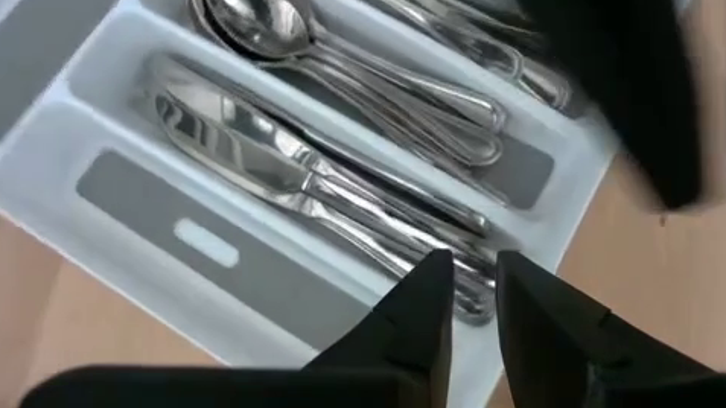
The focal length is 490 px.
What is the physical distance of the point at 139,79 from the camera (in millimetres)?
309

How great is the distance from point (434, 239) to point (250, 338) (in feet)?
0.342

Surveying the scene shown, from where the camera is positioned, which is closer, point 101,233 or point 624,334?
point 624,334

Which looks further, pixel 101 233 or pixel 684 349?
pixel 101 233

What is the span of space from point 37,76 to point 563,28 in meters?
0.356

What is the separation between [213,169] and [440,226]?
0.131 m

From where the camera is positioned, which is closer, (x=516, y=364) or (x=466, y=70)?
(x=516, y=364)

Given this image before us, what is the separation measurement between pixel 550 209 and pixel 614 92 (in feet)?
0.623

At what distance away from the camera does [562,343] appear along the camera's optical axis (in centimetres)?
6.3

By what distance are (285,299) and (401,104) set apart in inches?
4.81

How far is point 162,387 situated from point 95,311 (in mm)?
288

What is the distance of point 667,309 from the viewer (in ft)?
0.785

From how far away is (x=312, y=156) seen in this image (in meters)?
0.273

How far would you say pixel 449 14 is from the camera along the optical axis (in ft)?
0.907

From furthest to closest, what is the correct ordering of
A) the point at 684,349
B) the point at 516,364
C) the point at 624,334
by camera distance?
1. the point at 684,349
2. the point at 516,364
3. the point at 624,334

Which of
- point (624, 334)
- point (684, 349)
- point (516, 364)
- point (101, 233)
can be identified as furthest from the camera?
point (101, 233)

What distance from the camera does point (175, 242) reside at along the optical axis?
0.287 m

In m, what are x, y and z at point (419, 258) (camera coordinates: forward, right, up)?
(0.254, 0.030, -0.028)

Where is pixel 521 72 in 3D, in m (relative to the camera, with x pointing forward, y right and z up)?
(0.268, 0.089, 0.074)

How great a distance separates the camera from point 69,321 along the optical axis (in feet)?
0.951

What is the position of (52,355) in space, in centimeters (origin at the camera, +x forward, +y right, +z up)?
(28.7, -16.8, -8.2)

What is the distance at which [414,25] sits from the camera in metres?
0.276

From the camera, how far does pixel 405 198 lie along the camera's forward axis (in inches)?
10.23
